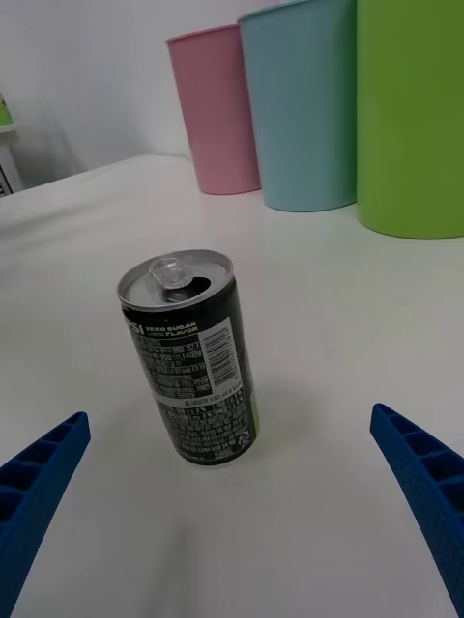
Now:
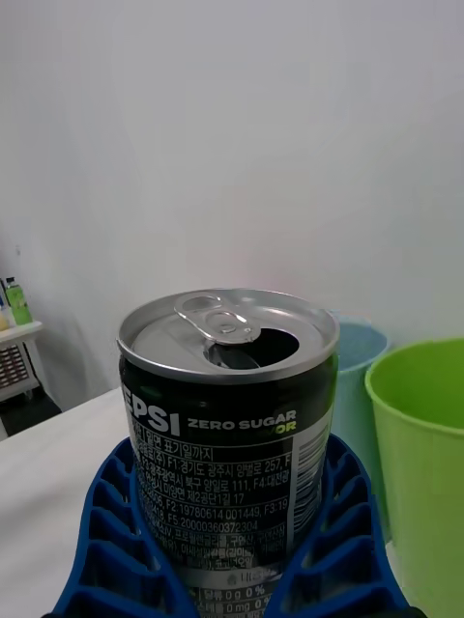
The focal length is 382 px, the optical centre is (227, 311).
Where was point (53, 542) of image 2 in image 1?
[60, 230]
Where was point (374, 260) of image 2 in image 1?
out of view
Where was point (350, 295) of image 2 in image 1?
out of view
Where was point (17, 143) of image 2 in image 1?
out of view
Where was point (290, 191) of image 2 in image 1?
out of view
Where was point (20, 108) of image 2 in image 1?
out of view
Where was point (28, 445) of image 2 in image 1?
[25, 198]
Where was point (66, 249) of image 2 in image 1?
[38, 16]
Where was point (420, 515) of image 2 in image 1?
[382, 98]
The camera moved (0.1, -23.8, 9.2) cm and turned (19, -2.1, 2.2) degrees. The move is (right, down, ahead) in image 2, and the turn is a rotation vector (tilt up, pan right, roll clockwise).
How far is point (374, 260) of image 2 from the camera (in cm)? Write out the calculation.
Match in image 1: out of view, so can't triangulate
Estimated depth ~ 44.5 cm
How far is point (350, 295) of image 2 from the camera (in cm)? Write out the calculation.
Match in image 1: out of view, so can't triangulate
Estimated depth ~ 48.7 cm
